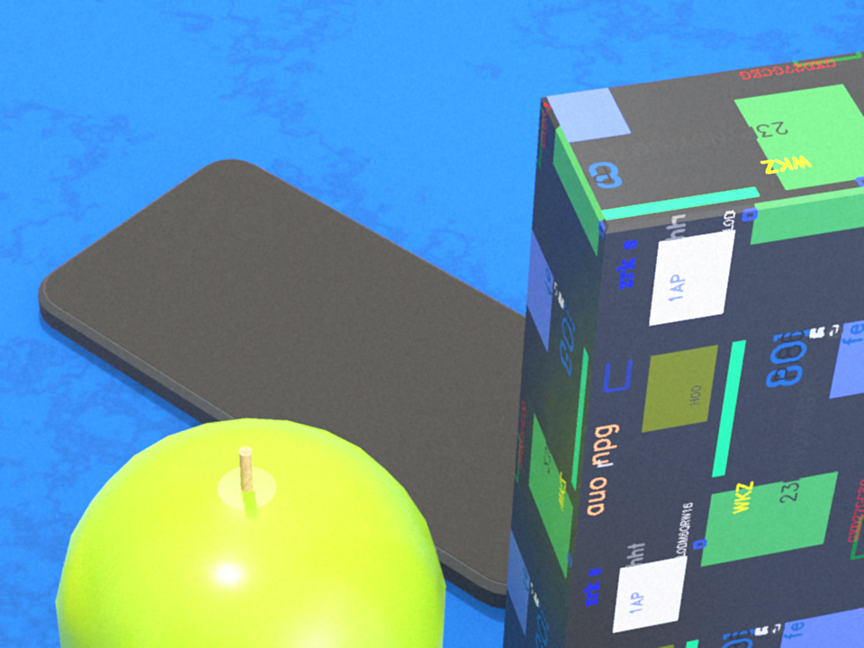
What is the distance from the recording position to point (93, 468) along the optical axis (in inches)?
22.01

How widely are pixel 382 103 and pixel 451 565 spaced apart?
18.0 cm

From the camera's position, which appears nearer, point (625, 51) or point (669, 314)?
point (669, 314)

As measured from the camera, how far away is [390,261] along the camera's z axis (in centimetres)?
60.3

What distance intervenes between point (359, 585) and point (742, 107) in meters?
0.12

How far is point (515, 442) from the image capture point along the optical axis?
1.828 feet

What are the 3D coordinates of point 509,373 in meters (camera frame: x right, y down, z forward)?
(0.019, 0.012, 0.574)

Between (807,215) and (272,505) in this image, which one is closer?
(807,215)

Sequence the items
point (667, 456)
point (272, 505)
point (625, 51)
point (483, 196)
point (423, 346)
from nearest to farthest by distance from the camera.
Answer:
1. point (667, 456)
2. point (272, 505)
3. point (423, 346)
4. point (483, 196)
5. point (625, 51)

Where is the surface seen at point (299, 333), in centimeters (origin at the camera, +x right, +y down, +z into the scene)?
(-3.3, 0.2, 58.3)

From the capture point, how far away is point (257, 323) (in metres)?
0.58

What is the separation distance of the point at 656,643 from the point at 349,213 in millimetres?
204

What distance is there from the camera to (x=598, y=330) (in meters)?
0.40

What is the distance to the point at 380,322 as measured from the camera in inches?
23.09

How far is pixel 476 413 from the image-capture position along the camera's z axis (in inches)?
22.20

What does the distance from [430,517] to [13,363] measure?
11.9 cm

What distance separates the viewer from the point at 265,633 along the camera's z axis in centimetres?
44.3

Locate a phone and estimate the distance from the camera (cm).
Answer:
(313,344), 58.0 cm
